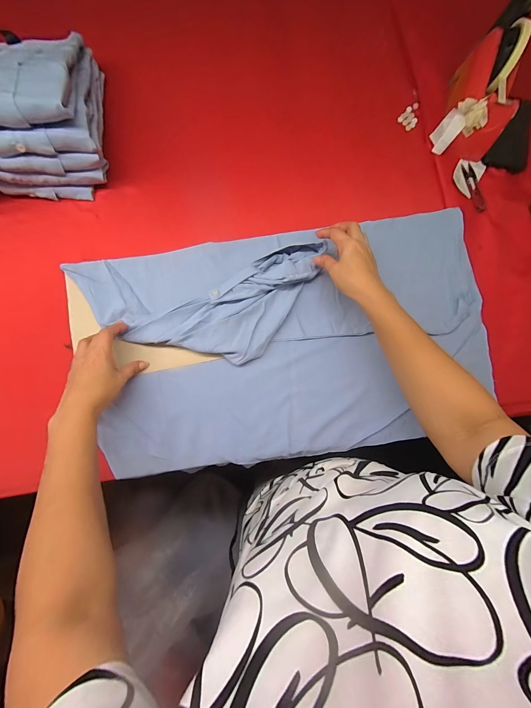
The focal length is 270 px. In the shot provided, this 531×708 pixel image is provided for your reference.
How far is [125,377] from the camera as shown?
0.395 m

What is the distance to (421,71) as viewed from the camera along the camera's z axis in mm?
544

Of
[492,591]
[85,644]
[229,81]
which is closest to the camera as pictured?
[492,591]

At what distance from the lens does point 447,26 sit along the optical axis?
1.753ft

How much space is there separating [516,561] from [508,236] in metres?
0.563

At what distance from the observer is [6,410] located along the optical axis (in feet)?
1.724

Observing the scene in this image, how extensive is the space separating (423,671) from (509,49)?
2.680 ft

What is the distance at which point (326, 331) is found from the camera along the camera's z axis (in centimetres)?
44.9

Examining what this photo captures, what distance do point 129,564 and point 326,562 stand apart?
790 mm

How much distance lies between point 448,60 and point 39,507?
0.993 meters

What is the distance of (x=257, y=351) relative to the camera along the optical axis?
43.4cm

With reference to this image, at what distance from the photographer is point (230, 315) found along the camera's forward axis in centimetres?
43.2

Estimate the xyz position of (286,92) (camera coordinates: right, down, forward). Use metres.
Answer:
(0.048, -0.599, 0.609)

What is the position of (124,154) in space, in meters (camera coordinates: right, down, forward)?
(-0.269, -0.381, 0.507)

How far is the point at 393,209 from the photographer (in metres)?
0.523

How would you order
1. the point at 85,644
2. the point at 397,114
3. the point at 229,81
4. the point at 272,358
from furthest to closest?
the point at 229,81 > the point at 397,114 > the point at 272,358 > the point at 85,644

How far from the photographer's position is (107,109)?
516mm

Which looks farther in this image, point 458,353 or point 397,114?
point 397,114

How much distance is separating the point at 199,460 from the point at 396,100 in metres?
0.806

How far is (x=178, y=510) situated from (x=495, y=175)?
1.182m

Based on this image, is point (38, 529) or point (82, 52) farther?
point (82, 52)

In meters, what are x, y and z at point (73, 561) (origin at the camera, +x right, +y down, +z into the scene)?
(-0.184, 0.199, 0.255)

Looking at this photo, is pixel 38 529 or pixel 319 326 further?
pixel 319 326
